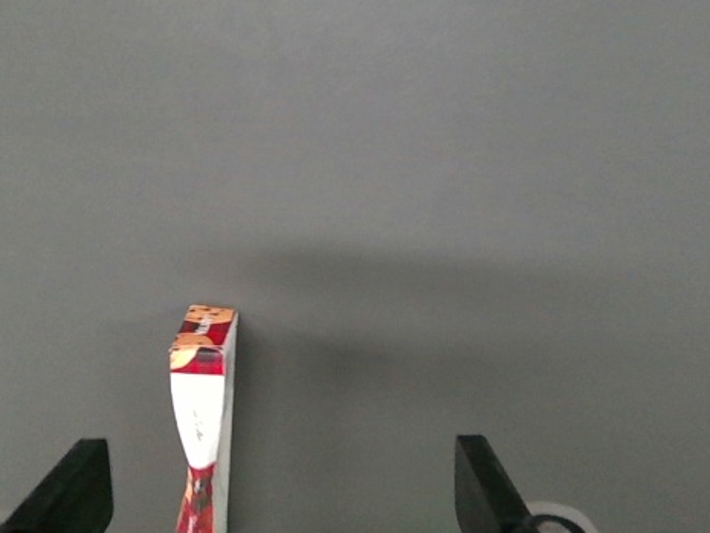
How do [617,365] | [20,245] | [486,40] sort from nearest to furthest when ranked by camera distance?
1. [486,40]
2. [20,245]
3. [617,365]

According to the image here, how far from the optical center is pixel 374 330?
1.667 feet

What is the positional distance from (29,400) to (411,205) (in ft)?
1.260

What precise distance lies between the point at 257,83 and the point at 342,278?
171 mm

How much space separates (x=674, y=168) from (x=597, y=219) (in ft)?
0.222

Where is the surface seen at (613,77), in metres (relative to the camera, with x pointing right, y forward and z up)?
(0.193, 0.451, 0.143)

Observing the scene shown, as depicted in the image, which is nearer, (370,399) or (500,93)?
(500,93)

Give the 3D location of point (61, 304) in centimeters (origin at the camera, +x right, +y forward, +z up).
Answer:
(-25.3, 49.7, -3.3)

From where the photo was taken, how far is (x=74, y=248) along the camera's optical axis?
19.05 inches

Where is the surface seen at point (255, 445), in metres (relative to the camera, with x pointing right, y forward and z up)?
(-0.091, 0.540, -0.163)

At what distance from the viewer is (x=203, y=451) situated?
0.442 metres

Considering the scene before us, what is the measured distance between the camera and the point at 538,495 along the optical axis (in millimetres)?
558

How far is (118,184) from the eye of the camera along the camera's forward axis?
0.469 m

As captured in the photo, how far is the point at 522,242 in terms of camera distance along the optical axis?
0.487 metres

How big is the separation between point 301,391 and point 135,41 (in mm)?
319

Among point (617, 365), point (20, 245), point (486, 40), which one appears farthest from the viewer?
point (617, 365)

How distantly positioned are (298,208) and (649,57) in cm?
28.8

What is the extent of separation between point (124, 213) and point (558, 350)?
1.253 ft

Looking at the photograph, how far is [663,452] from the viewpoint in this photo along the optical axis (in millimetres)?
545

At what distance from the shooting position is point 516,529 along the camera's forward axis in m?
0.111

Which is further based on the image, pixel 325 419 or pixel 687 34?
pixel 325 419

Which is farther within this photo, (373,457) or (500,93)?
(373,457)

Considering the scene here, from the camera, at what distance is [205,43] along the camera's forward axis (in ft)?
1.441
